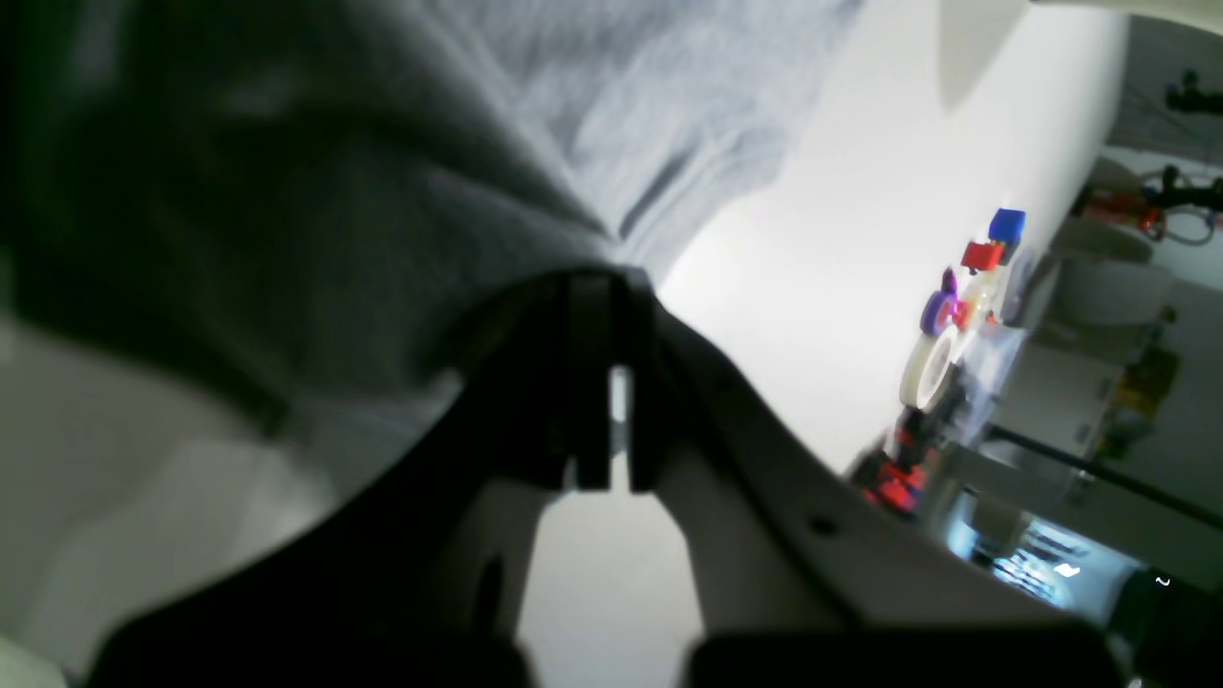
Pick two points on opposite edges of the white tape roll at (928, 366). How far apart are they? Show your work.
True span ≈ 10.2 cm
Edges: (910, 405), (943, 331)
Apparent span = √((943 - 910)² + (405 - 331)²) = 81 px
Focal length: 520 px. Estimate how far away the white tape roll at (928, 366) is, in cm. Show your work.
Depth = focal length · true span / apparent span = 520 · 10.2 / 81 = 65.5 cm
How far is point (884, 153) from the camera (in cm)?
40.4
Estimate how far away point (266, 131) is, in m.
0.120
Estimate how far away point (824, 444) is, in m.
0.534
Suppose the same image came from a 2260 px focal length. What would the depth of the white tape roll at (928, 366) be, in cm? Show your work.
Depth = focal length · true span / apparent span = 2260 · 10.2 / 81 = 284.6 cm
